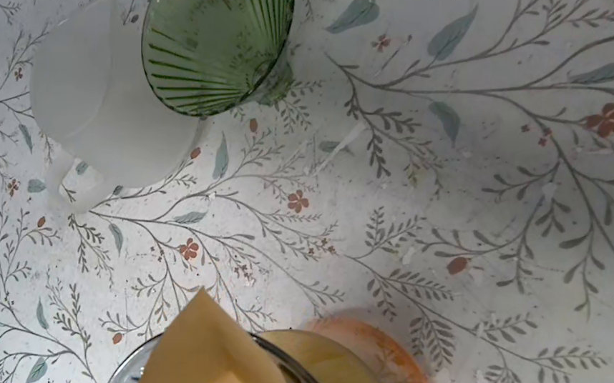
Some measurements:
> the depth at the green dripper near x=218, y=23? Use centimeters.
Somewhere near 31.7 cm.
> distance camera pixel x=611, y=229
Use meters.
0.258 m or so.
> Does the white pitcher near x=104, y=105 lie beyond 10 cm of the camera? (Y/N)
Y
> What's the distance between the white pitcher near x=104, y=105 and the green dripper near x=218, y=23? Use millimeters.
Roughly 87 mm.
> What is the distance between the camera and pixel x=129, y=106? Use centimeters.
29.3 cm, roughly.
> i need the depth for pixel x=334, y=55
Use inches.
13.0 in or so.
